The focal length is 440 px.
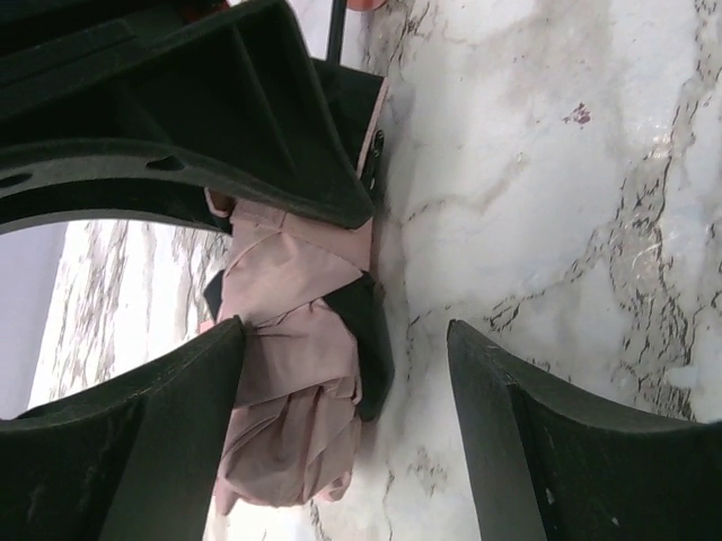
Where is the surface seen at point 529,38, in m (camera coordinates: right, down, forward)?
(0.059, -0.085, 0.156)

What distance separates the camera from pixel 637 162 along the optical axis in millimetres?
127

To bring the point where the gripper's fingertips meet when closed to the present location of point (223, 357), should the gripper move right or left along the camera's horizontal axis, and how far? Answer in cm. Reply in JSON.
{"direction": "left", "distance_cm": 3.4}

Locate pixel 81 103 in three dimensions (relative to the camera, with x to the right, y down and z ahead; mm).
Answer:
(-64, -39, 99)

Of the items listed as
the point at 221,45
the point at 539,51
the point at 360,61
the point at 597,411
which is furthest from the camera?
the point at 360,61

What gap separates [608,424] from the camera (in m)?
0.063

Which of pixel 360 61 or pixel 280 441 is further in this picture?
pixel 360 61

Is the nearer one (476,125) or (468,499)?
(468,499)

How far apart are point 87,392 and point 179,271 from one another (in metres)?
0.240

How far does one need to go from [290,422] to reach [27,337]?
1.830 feet

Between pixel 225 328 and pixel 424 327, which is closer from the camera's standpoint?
pixel 225 328

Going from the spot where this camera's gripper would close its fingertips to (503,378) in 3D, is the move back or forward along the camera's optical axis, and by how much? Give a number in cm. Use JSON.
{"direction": "back", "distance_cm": 5.6}

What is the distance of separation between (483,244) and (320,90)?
0.256 ft

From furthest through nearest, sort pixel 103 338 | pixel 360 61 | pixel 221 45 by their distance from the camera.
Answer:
pixel 103 338
pixel 360 61
pixel 221 45

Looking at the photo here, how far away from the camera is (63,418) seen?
2.64 inches

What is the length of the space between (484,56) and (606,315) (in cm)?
10.7

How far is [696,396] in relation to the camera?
0.358 ft

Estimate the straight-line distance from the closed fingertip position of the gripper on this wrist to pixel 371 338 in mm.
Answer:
15

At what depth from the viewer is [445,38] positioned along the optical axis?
0.183 metres

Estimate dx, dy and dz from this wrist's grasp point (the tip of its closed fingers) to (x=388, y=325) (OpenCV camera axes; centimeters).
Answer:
(1.6, 0.1, 3.0)

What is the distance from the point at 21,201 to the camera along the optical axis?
130 millimetres

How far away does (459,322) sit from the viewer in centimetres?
14.6

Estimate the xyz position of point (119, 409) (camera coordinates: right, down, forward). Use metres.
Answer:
(-0.042, 0.023, 0.075)

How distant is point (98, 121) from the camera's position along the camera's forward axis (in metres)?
0.104

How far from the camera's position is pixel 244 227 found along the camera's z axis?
0.521ft

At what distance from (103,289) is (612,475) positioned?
1.506ft

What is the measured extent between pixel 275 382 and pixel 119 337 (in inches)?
11.60
